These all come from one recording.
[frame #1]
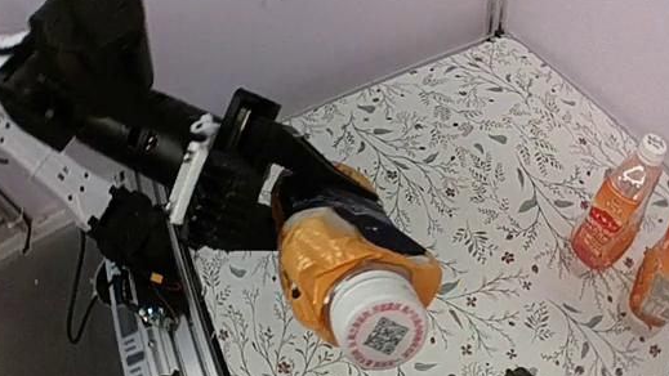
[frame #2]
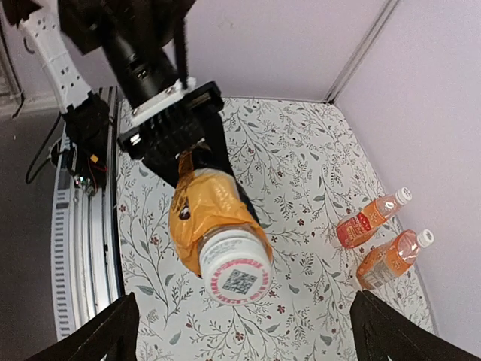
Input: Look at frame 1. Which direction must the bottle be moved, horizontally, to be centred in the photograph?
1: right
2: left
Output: 2
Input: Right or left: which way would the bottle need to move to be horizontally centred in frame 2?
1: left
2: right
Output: 1
